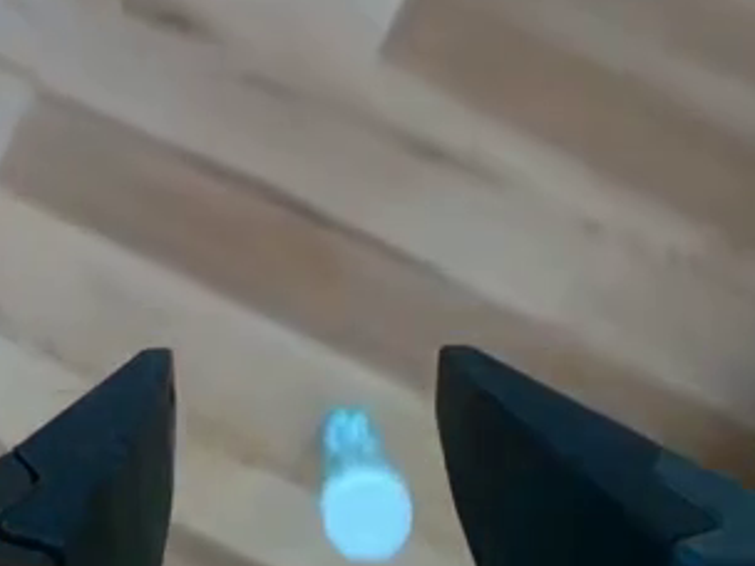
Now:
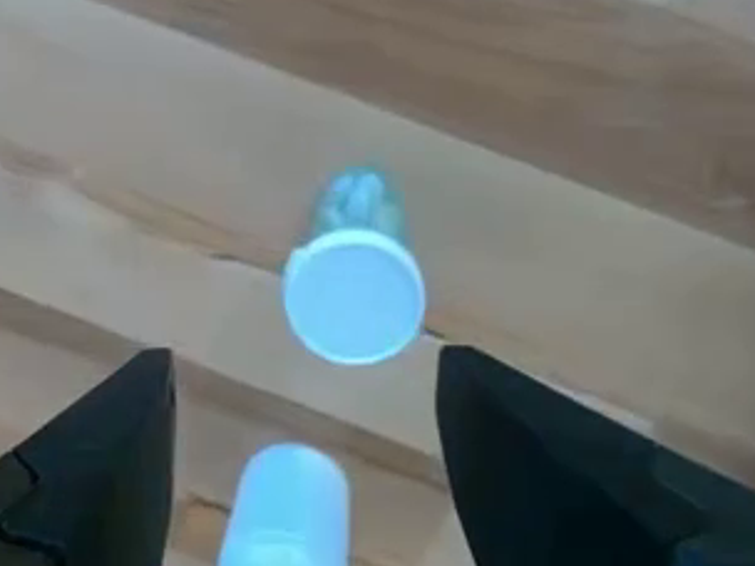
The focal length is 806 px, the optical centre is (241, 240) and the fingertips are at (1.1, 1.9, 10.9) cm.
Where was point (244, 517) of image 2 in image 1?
out of view
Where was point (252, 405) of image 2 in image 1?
out of view
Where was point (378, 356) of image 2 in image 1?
[379, 555]
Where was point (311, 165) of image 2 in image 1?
[313, 401]
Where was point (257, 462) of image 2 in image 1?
out of view
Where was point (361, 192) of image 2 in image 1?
[353, 427]
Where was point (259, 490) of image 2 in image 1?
out of view
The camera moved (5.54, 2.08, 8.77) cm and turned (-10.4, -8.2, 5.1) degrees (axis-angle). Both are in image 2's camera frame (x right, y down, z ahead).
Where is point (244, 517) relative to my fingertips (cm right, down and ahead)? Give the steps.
Same point in image 1: out of view, so can't triangulate
Depth ≈ 21.1 cm
Right of the camera = (x − centre x) × depth / focal length = (244 − 241) × 21.1 / 806 = 0.1 cm
Down from the camera = (y − centre y) × depth / focal length = (517 − 240) × 21.1 / 806 = 7.3 cm
From the fingertips = (right, down, depth) − fingertips = (0.1, 7.3, 21.1) − (1.1, 1.9, 10.9) = (-1.0, 5.4, 10.2) cm
Is that point where the fingertips would close? no
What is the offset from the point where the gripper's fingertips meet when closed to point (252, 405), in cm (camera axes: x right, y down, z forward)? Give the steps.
Same point in image 1: out of view, so can't triangulate
Depth ≈ 23.6 cm
Right of the camera = (x − centre x) × depth / focal length = (252 − 241) × 23.6 / 806 = 0.3 cm
Down from the camera = (y − centre y) × depth / focal length = (405 − 240) × 23.6 / 806 = 4.8 cm
From the fingertips = (right, down, depth) − fingertips = (0.3, 4.8, 23.6) − (1.1, 1.9, 10.9) = (-0.8, 2.9, 12.7) cm
Is that point where the fingertips would close? no
